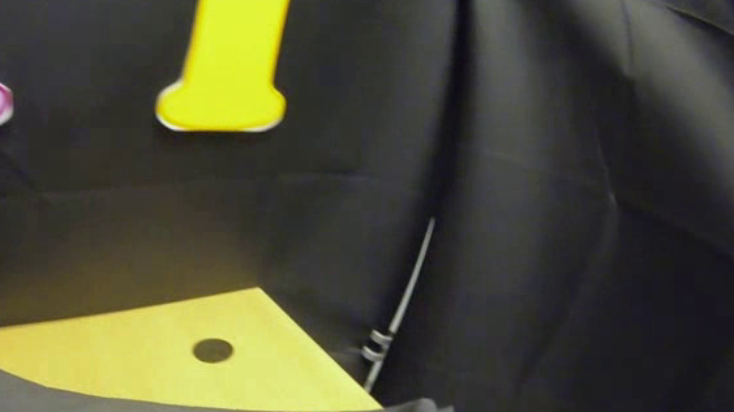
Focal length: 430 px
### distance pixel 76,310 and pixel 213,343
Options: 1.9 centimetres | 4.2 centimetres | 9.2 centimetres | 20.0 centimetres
20.0 centimetres

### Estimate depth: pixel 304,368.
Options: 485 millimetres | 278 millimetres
485 millimetres

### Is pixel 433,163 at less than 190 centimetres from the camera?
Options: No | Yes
Yes

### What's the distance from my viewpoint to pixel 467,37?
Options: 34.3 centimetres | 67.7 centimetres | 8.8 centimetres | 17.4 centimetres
67.7 centimetres

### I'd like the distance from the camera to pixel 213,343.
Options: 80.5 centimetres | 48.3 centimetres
48.3 centimetres

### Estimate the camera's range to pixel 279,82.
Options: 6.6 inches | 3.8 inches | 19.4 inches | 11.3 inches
19.4 inches

